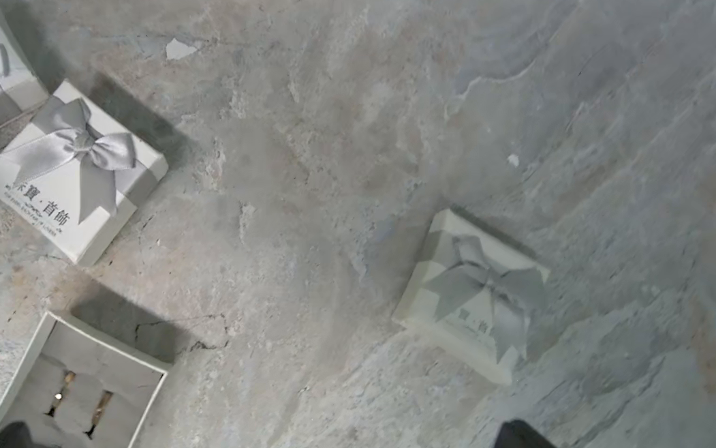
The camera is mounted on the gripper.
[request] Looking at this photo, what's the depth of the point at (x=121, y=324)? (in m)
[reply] 0.259 m
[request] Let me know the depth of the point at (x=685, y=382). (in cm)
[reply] 37.2 cm
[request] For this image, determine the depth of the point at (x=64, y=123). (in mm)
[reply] 227 mm
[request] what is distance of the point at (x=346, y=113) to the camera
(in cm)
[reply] 32.9 cm
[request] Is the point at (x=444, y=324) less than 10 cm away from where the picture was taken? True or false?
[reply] false
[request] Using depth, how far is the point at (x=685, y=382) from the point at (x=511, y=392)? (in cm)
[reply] 12.5 cm
